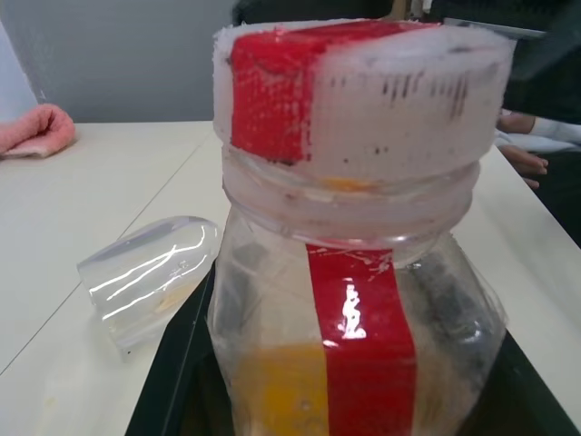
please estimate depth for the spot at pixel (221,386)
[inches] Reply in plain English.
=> It's 2.5 in away.
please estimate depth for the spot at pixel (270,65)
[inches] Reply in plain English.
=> It's 2.4 in away.
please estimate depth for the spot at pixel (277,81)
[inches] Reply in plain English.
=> It's 2.4 in away.
